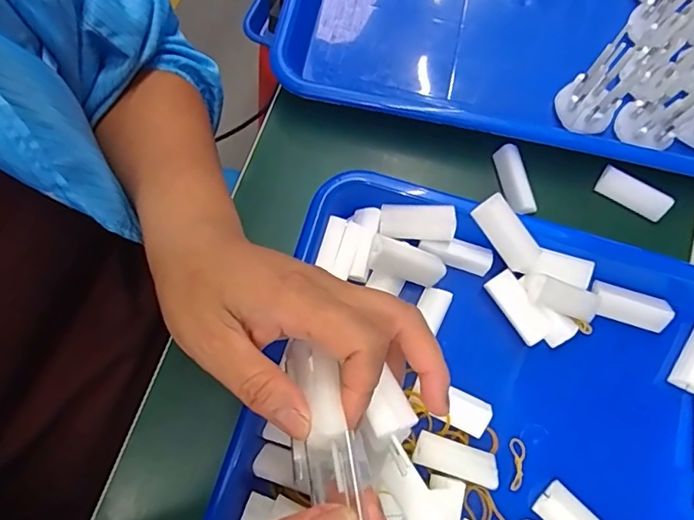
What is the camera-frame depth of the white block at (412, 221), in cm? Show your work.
Edge pixels: (379, 222), (456, 223)
Physical span across the line of sight ≈ 4.7 cm
Span in the image = √((456 − 379)² + (223 − 222)²) = 77 px
Focal length ≈ 520 px
Depth = focal length × physical span ÷ span in the image = 520 × 4.7 ÷ 77 = 31.7 cm
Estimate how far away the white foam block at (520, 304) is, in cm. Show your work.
Edge pixels: (496, 275), (542, 339)
Physical span across the line of sight ≈ 4.8 cm
Span in the image = √((542 − 496)² + (339 − 275)²) = 79 px
Depth = focal length × physical span ÷ span in the image = 520 × 4.8 ÷ 79 = 31.6 cm
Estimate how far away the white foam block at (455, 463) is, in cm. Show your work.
Edge pixels: (415, 446), (497, 474)
Physical span across the line of sight ≈ 4.9 cm
Span in the image = √((497 − 415)² + (474 − 446)²) = 87 px
Depth = focal length × physical span ÷ span in the image = 520 × 4.9 ÷ 87 = 29.3 cm
